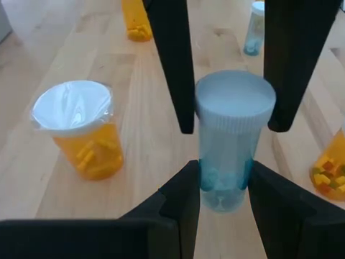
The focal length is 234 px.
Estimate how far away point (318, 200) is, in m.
0.07
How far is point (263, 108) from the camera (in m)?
0.07
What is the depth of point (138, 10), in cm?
28.7
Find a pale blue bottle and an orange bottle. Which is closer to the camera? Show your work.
Pale blue bottle: pixel (225, 140), depth ≈ 7.4 cm
Orange bottle: pixel (87, 129), depth ≈ 13.5 cm
Comparison: 7.4 < 13.5
Closer to the camera: pale blue bottle
